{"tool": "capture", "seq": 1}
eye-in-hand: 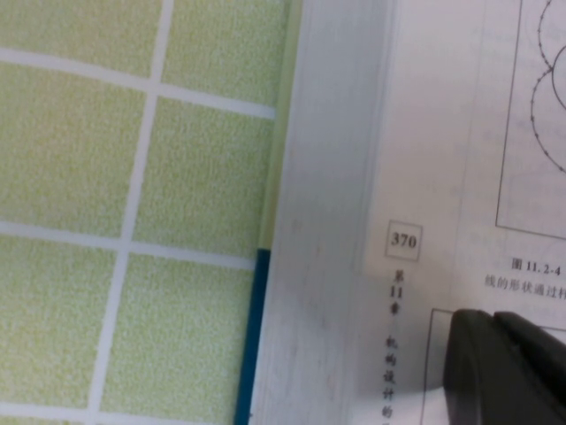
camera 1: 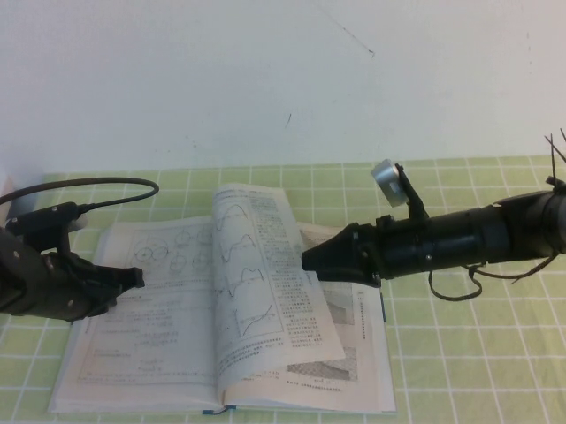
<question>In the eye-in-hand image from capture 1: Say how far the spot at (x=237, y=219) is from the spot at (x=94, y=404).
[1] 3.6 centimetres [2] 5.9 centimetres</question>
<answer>[2]</answer>
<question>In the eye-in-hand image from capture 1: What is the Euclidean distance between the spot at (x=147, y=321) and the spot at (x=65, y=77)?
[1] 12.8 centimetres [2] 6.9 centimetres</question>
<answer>[2]</answer>
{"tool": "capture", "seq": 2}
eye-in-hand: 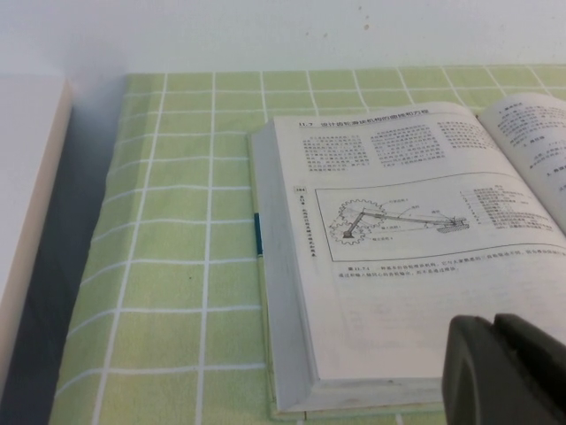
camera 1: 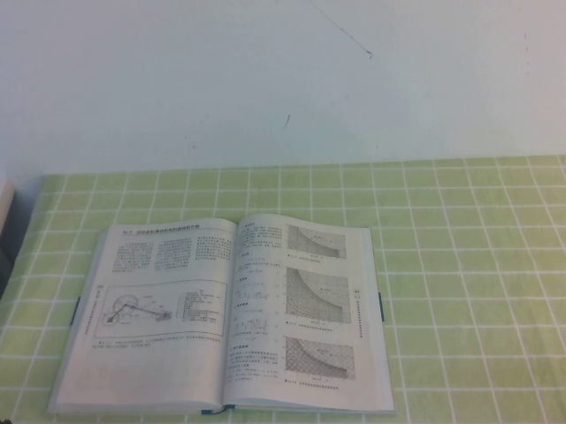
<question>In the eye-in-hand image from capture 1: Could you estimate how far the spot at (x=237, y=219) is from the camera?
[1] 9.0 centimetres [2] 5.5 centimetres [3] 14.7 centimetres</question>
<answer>[3]</answer>
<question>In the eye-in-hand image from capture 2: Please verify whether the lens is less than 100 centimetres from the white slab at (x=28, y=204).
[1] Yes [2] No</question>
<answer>[1]</answer>
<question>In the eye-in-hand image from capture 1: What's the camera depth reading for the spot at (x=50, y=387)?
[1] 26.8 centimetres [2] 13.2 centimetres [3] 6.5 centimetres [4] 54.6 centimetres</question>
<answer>[2]</answer>
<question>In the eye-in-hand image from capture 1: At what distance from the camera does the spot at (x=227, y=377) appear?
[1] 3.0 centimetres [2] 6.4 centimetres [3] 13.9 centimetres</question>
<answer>[3]</answer>
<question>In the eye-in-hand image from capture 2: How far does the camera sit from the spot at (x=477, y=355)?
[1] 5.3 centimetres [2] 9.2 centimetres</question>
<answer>[2]</answer>
